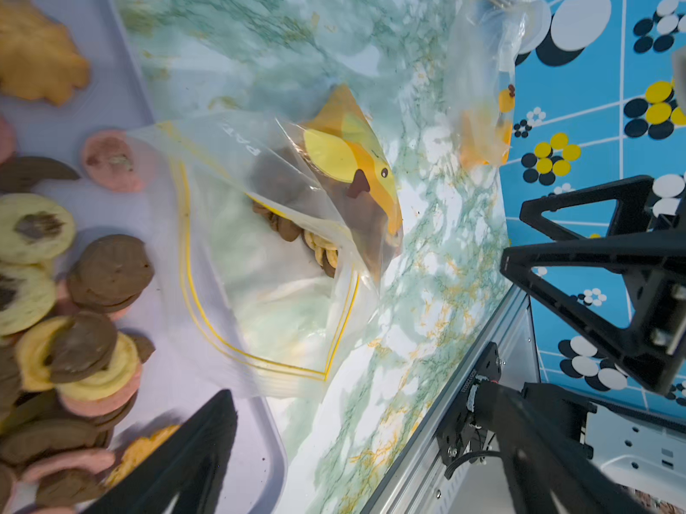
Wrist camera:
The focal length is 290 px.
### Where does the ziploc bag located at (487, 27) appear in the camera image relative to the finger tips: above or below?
The ziploc bag located at (487, 27) appears above the finger tips in the camera image.

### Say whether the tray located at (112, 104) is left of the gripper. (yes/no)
Yes

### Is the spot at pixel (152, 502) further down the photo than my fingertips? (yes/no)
Yes.

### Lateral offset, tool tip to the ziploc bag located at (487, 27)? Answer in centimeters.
Best guess: 16.6 cm to the right.

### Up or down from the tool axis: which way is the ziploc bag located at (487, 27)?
It's up in the gripper's frame.

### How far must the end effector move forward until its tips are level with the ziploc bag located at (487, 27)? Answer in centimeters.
That'd be 38.9 cm.

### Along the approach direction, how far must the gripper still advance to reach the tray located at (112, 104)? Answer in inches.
4.2 in.

